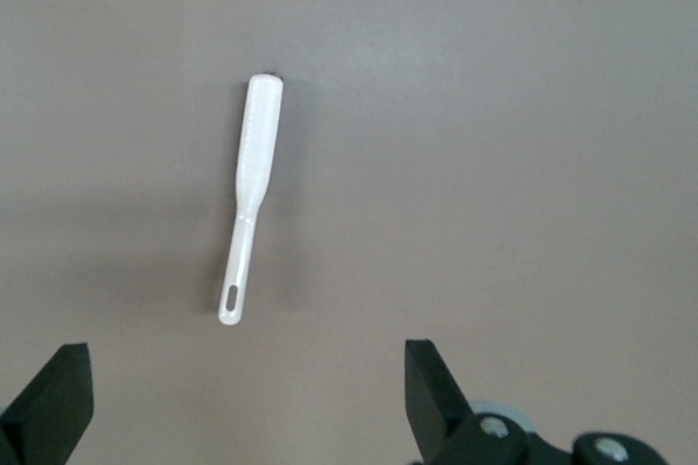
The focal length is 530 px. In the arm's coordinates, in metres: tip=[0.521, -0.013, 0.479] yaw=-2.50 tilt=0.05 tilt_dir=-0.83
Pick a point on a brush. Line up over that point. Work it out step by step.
Brush: pixel (250, 189)
Going straight down, the gripper lands at: (273, 180)
Offset right in the image ~ -0.024 m
Offset up in the image ~ -0.006 m
Image right, in the arm's axes = (cos(yaw), sin(yaw)) = (cos(-2.50), sin(-2.50)) = (-0.801, -0.598)
Image up, in the arm's axes = (-sin(yaw), cos(yaw)) = (0.598, -0.801)
Move = offset right * image right + offset up * image up = -0.024 * (-0.801, -0.598) + (-0.006) * (0.598, -0.801) = (0.016, 0.019) m
Goal = tip + move = (0.521, -0.013) + (0.016, 0.019) = (0.537, 0.006) m
Distance to move = sqrt(0.016**2 + 0.019**2) = 0.025 m
Lined up to begin with (within 0.02 m)? 0.025 >= 0.02, so no
